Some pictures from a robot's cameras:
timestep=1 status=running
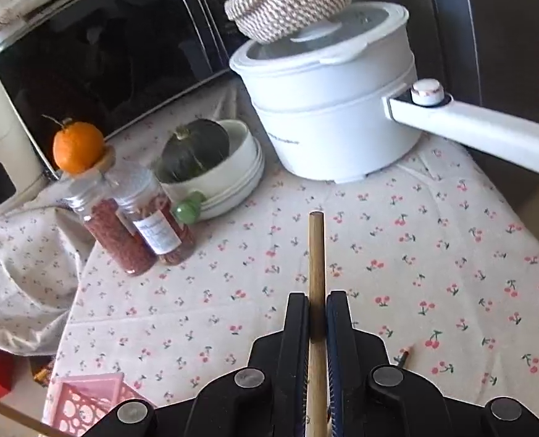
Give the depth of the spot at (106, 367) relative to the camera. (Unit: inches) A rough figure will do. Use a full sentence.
From the lens, the spot at (106, 367) is about 16 in away.
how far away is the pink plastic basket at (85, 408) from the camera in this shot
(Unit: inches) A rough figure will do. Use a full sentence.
Seen from the camera, the pink plastic basket at (85, 408) lies at a depth of 11 in.
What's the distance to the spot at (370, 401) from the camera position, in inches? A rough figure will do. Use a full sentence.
Seen from the camera, the spot at (370, 401) lies at a depth of 3 in.
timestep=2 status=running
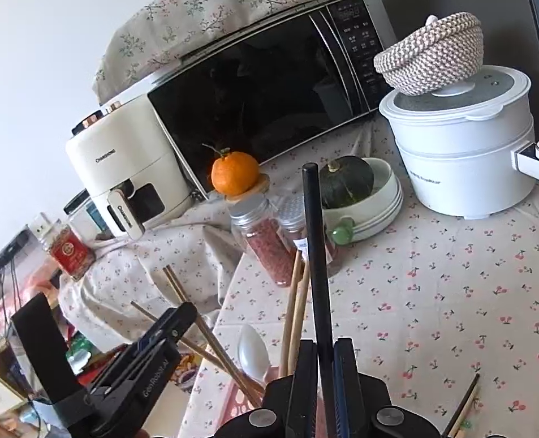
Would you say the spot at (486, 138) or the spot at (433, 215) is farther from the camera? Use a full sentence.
From the camera's viewpoint, the farther of the spot at (486, 138) and the spot at (433, 215) is the spot at (433, 215).
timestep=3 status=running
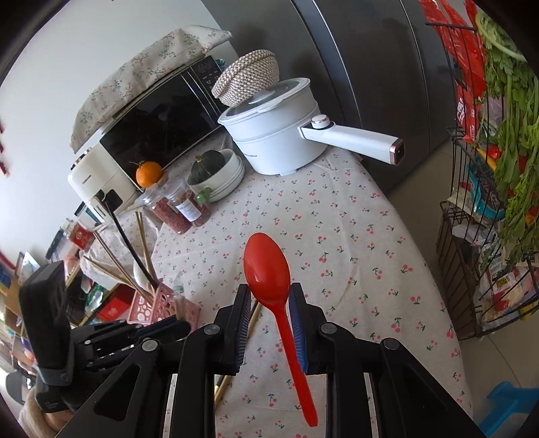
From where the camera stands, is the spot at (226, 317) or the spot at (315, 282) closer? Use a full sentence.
In the depth comparison of the spot at (226, 317) and the spot at (315, 282), the closer one is the spot at (226, 317).
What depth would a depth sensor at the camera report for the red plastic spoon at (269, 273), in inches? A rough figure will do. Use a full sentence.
The red plastic spoon at (269, 273) has a depth from the camera of 5 in.
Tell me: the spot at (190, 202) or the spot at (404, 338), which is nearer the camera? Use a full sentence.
Of the spot at (190, 202) and the spot at (404, 338), the lower depth value goes to the spot at (404, 338).
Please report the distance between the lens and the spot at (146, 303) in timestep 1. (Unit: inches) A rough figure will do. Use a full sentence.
The z-distance from the camera to the spot at (146, 303) in timestep 1 is 18 in.
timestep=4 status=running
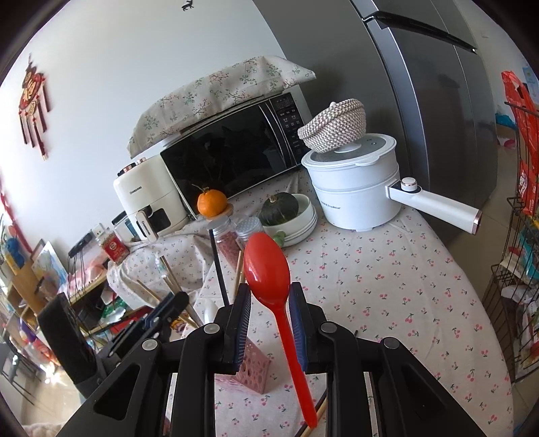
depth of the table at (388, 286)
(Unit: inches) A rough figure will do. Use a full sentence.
The camera is separated from the table at (388, 286) by 13 in.
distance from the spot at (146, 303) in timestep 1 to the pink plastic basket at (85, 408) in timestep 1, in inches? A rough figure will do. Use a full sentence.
The vector from the spot at (146, 303) in timestep 1 to the pink plastic basket at (85, 408) in timestep 1 has a length of 7 in.
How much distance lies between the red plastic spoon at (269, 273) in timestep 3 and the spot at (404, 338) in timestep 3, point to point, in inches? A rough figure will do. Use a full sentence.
From the red plastic spoon at (269, 273) in timestep 3 to the spot at (404, 338) in timestep 3 it is 7 in.
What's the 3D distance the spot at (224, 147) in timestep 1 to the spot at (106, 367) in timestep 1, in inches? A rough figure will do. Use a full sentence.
Measured point to point, the spot at (224, 147) in timestep 1 and the spot at (106, 367) in timestep 1 are 13 in apart.
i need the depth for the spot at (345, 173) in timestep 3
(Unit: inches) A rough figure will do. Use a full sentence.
The scene depth at the spot at (345, 173) in timestep 3 is 15 in.
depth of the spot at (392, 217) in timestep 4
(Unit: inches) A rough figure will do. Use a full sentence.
From the lens, the spot at (392, 217) in timestep 4 is about 17 in away.
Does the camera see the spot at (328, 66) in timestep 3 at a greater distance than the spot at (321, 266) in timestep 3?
Yes
